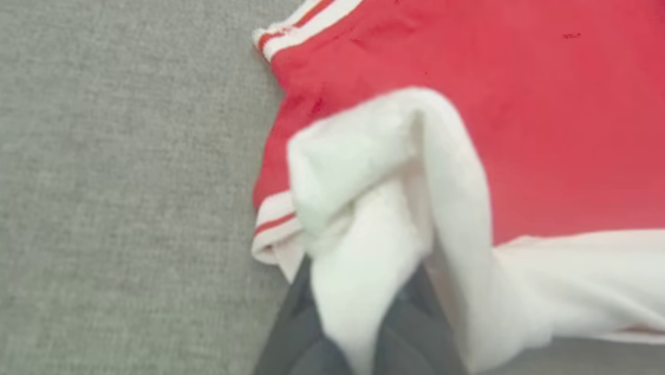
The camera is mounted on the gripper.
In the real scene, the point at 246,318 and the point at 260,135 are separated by 59 millimeters, point to point.
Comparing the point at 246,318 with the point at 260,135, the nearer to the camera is the point at 246,318.
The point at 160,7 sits 208 millimeters from the camera.
